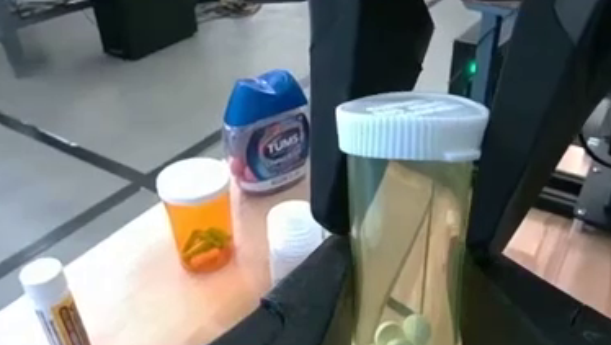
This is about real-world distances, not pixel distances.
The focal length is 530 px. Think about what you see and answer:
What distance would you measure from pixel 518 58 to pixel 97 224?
207.9 cm

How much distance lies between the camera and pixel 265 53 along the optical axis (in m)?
3.34

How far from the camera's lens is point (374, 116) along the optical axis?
0.09 metres

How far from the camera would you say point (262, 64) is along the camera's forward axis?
319.1 centimetres

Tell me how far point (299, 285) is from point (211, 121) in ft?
8.51

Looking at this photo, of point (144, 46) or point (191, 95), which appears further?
point (144, 46)

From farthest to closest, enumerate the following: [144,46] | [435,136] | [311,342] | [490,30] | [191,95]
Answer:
[144,46] → [191,95] → [490,30] → [435,136] → [311,342]

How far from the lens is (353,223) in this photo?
0.322ft

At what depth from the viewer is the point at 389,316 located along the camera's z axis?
0.10 m

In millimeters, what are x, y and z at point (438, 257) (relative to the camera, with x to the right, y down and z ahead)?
(24, 15, 93)

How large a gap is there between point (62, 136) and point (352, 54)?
8.841ft

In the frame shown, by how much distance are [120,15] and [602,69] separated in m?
3.34

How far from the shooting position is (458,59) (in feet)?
7.02

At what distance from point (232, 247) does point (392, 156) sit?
1.001 ft

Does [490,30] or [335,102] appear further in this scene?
[490,30]

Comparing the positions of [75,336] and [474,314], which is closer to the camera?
[474,314]

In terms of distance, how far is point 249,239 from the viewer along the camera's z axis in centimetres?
39.4

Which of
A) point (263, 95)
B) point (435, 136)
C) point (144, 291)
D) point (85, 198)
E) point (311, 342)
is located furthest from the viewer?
point (85, 198)

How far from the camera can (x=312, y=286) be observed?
3.16 inches

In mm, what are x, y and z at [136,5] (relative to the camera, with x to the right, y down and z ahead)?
(-961, -962, 3163)

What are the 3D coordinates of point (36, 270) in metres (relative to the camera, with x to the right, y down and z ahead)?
(-0.130, 0.048, 0.274)

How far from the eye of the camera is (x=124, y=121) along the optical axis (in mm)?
2648

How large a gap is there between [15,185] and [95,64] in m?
1.23
